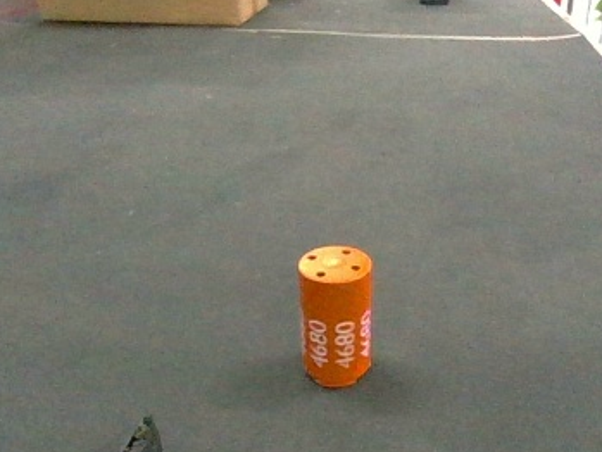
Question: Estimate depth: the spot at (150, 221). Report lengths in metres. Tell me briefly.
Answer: The spot at (150, 221) sits 0.651 m from the camera.

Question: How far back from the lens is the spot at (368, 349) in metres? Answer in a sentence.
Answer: The camera sees the spot at (368, 349) at a depth of 0.426 m.

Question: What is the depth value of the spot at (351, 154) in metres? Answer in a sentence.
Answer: From the look of it, the spot at (351, 154) is 0.805 m from the camera.

